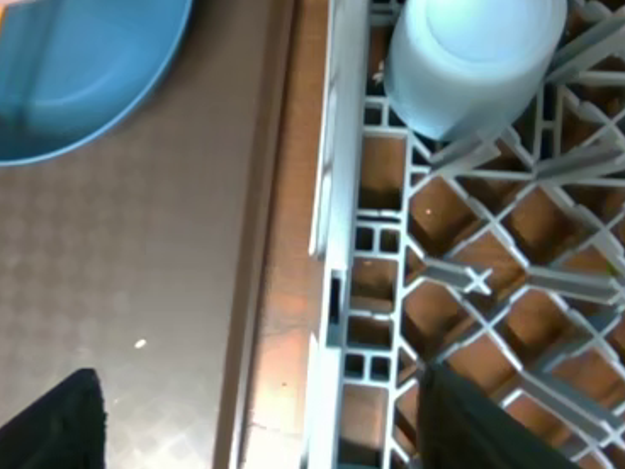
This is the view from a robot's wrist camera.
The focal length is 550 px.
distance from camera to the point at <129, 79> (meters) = 0.30
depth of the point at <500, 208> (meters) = 0.30
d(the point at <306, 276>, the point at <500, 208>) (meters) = 0.11
